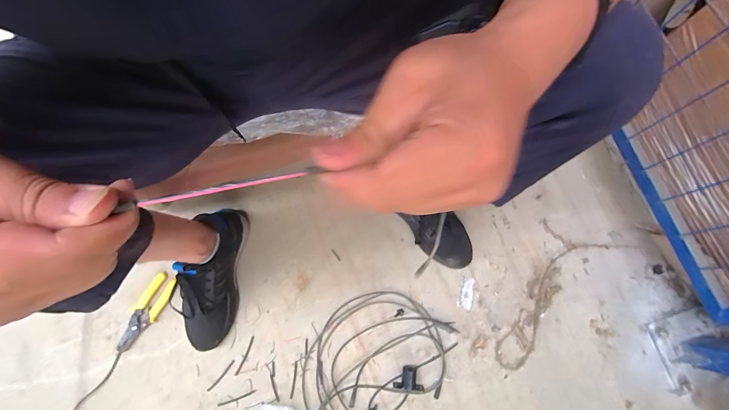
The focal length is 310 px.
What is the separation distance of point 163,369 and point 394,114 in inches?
29.74

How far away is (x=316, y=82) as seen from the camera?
384 mm

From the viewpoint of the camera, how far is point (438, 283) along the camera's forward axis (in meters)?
0.68

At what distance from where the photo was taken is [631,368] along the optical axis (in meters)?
0.64

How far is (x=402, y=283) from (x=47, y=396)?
0.75 metres

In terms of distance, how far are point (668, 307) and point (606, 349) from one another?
6.86 inches

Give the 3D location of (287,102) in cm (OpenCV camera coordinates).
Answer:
(-10.0, -13.4, 40.4)

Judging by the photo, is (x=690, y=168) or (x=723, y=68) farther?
(x=690, y=168)

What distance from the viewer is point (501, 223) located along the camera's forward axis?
71.2 cm

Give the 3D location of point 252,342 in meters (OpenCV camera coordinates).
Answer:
(-0.232, 0.285, 0.644)

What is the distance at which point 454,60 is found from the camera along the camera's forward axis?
0.13m

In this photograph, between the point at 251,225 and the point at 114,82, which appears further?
the point at 251,225

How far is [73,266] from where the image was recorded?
12.4cm

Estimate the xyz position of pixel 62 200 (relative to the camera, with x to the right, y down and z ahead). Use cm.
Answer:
(-12.3, -0.2, 12.7)

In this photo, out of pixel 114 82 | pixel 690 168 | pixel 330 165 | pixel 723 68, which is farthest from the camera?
pixel 690 168

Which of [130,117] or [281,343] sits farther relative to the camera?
[281,343]

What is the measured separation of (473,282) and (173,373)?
65.2 centimetres

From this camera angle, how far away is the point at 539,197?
2.408 ft

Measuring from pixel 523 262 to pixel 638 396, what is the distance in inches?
12.92

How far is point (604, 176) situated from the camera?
2.519ft

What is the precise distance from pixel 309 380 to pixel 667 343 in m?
0.74

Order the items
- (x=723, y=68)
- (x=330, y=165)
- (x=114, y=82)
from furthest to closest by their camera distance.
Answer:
(x=723, y=68) → (x=114, y=82) → (x=330, y=165)

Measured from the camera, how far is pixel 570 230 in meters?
0.71
